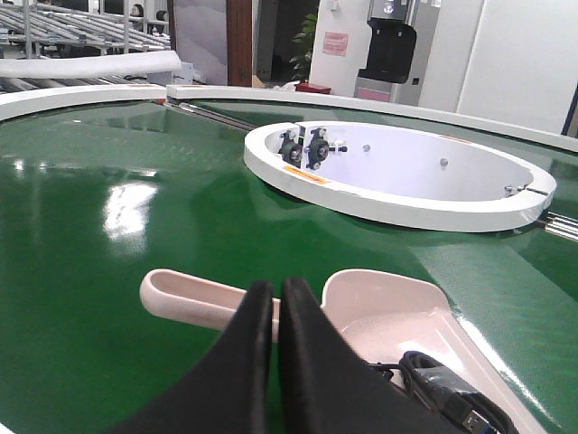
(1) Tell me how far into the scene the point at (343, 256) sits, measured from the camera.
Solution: 0.532m.
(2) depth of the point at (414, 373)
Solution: 0.328m.
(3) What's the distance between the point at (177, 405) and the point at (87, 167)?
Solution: 0.706m.
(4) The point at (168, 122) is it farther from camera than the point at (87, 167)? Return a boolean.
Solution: True
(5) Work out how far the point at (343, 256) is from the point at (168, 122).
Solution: 0.705m.
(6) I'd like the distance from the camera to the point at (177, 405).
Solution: 0.069m.
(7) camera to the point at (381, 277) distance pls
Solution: 0.409m.
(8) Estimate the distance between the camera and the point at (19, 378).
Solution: 0.306m.
